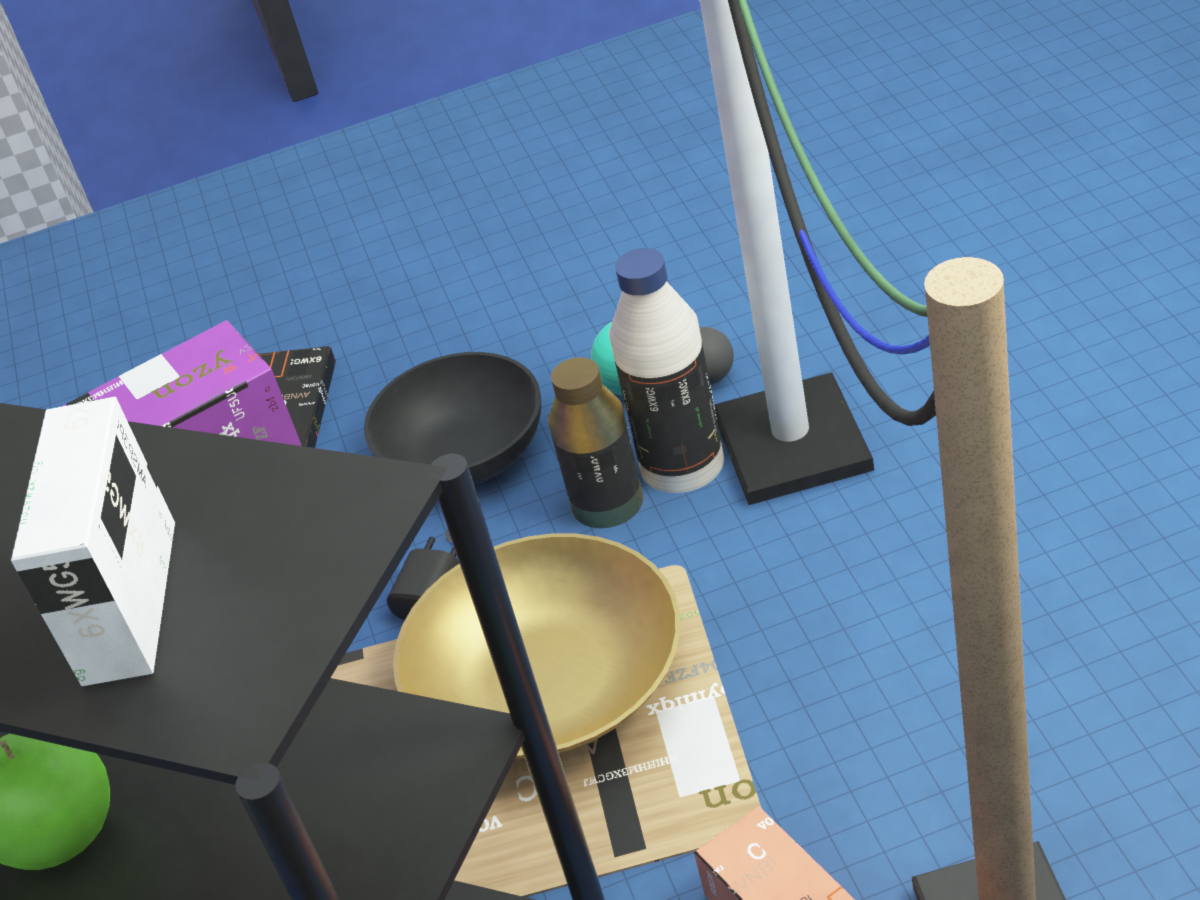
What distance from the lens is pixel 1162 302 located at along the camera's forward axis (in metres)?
1.28

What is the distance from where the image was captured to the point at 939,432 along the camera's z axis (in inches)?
27.91

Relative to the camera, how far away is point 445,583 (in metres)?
1.16

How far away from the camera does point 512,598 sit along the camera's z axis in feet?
3.84

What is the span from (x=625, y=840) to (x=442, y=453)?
0.36 m

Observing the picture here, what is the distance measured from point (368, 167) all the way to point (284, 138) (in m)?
1.57

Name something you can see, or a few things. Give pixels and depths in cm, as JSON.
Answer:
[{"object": "bowl", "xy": [457, 412], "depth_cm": 132.5}]

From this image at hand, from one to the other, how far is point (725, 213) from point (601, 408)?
0.33 meters

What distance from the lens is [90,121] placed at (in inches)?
128.44

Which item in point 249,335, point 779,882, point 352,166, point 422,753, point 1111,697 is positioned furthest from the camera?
point 352,166

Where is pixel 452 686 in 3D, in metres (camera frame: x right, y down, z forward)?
(-0.088, 0.141, 1.132)

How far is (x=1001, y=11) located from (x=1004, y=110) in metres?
0.15

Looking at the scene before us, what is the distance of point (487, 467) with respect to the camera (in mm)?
1236

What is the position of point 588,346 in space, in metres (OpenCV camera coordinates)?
(-0.008, -0.074, 1.363)

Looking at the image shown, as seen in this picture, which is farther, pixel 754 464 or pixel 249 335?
pixel 249 335

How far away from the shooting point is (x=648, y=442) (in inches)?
47.71

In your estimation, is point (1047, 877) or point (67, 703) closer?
point (67, 703)

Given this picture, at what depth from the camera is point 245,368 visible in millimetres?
1082
